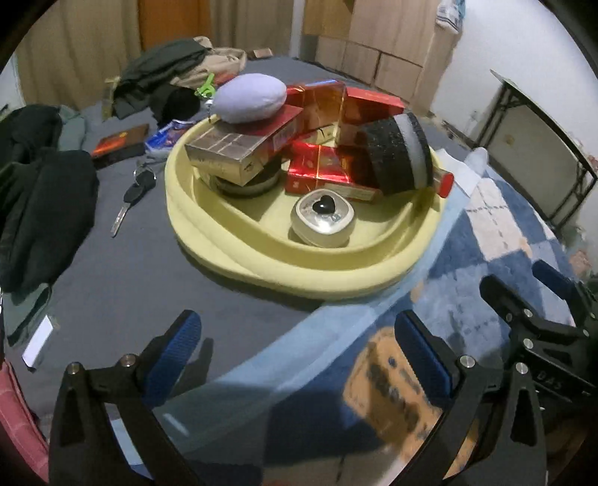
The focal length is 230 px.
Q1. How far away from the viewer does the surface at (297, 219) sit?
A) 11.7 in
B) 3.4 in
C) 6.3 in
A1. C

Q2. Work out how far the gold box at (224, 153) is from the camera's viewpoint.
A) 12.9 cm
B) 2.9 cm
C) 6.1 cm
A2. A

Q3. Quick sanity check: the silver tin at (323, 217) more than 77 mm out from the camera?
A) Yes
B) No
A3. A

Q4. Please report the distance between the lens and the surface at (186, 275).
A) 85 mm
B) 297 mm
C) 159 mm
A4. C

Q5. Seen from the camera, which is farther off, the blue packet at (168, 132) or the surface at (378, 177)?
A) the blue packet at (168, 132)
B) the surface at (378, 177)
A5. A

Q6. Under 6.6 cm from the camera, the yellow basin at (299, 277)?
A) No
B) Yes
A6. A

